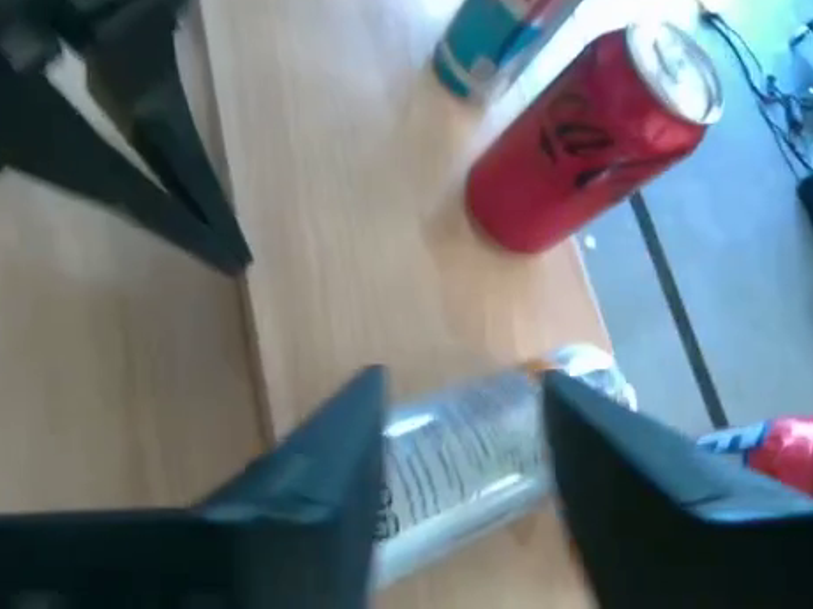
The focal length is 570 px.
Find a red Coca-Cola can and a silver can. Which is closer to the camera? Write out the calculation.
Red Coca-Cola can: pixel (619, 117), depth ≈ 22.4 cm
Silver can: pixel (468, 477), depth ≈ 20.2 cm
Comparison: 20.2 < 22.4
Closer to the camera: silver can
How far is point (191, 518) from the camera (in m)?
0.04
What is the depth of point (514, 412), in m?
0.22
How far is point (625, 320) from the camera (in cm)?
168.5
